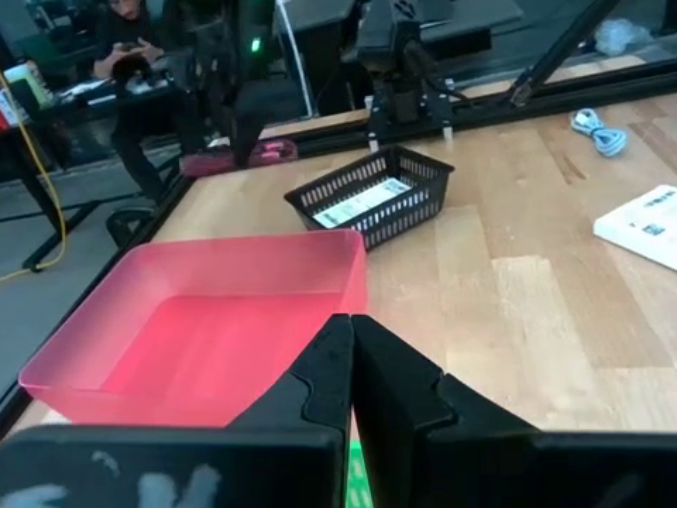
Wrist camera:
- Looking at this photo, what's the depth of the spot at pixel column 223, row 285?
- 0.469 meters
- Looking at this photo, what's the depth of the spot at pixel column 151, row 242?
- 0.618 meters
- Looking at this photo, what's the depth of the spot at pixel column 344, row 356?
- 0.082 meters
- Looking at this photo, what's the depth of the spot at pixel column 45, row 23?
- 3.011 meters
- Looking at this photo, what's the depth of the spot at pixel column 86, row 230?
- 2.726 meters
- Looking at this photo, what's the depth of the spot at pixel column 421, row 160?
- 0.526 meters
